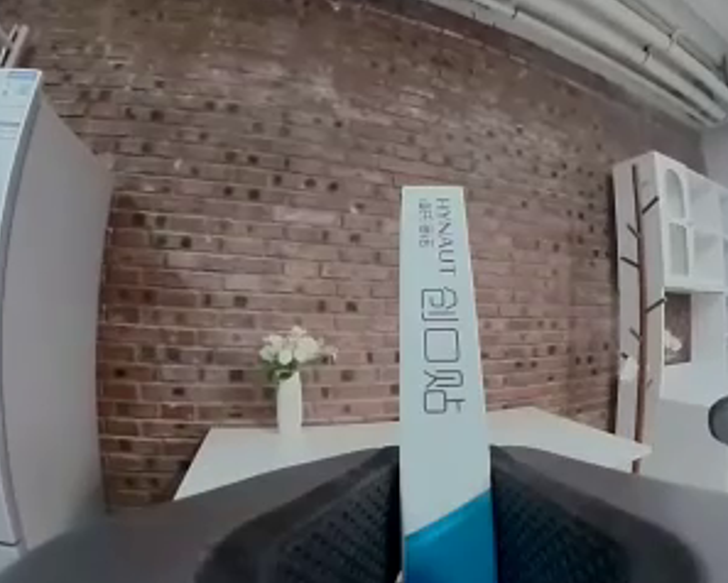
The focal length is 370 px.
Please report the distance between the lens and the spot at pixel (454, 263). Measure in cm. The depth is 11.7 centimetres.
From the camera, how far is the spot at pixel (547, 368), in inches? Depth: 59.1 inches.
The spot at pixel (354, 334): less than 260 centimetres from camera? Yes
